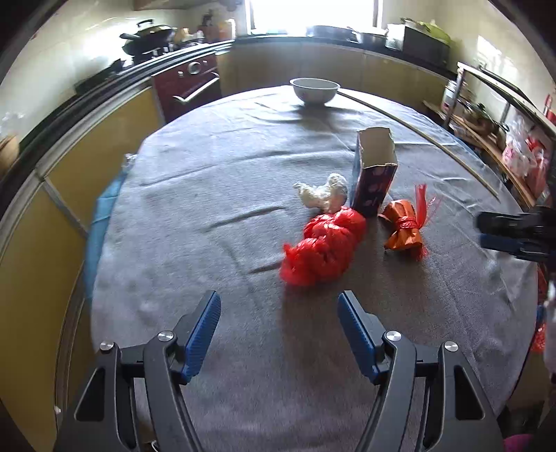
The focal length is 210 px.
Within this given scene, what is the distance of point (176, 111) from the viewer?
0.568 metres

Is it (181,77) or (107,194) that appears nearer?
(107,194)

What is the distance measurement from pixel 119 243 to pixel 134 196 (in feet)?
0.279

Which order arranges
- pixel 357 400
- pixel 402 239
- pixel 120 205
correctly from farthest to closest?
pixel 120 205 → pixel 402 239 → pixel 357 400

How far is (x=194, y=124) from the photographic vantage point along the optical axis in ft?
1.294

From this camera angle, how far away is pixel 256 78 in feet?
3.717

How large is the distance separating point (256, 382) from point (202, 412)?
0.056 metres

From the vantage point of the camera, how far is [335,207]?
20.9cm

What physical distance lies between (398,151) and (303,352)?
357 millimetres

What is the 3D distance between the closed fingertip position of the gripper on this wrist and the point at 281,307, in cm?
5.3

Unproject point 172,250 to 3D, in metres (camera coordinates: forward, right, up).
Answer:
(0.212, -0.114, -0.013)

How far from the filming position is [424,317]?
0.162 m

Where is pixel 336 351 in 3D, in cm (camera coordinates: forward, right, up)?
(15.4, 4.8, -9.2)

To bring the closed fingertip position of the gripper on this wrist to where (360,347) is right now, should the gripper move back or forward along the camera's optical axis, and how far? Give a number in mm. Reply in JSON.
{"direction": "back", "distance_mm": 52}

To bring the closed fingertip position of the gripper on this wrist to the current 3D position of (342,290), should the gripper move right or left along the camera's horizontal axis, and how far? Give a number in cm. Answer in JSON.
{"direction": "right", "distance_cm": 5.9}

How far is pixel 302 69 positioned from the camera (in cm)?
106.0

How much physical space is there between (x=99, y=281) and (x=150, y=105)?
52.4 cm

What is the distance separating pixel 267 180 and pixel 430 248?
22.1 cm

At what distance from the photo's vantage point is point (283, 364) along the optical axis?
0.150m

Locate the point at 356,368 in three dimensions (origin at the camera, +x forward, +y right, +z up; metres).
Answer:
(0.144, 0.065, -0.107)

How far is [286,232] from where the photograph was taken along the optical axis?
222mm

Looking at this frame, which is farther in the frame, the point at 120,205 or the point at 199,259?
the point at 120,205

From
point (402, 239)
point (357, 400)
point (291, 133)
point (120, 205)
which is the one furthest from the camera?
point (291, 133)

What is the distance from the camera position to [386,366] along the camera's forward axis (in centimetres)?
6.1

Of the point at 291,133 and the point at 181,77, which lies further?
the point at 181,77

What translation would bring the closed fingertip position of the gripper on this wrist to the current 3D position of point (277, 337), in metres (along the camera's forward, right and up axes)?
(0.032, 0.000, -0.046)

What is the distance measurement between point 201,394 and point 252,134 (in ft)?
1.238
